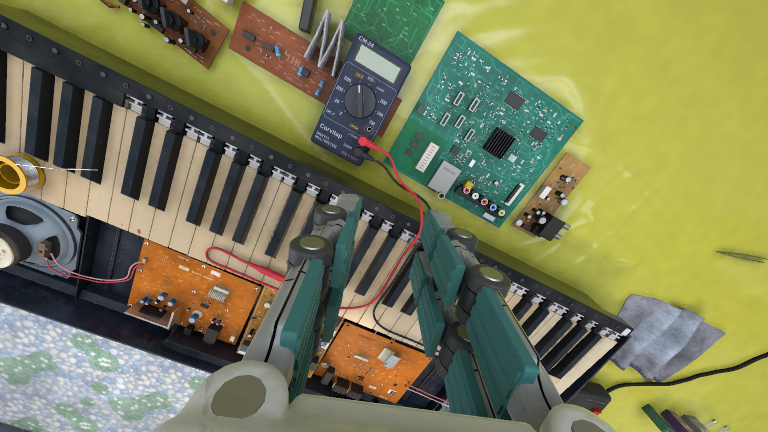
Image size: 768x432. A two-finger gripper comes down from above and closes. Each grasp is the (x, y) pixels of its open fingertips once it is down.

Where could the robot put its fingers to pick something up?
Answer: [[124, 155], [153, 166]]

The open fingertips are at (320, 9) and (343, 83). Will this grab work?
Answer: No

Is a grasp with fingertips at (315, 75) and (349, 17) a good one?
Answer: Yes

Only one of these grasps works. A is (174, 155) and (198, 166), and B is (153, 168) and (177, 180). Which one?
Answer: B

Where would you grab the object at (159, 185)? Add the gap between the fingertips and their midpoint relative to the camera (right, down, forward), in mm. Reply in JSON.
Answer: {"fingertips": [[150, 164], [182, 178]], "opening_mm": 33, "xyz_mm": [-231, -47, 292]}

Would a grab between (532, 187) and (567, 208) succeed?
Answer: Yes

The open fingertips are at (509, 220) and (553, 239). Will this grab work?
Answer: Yes

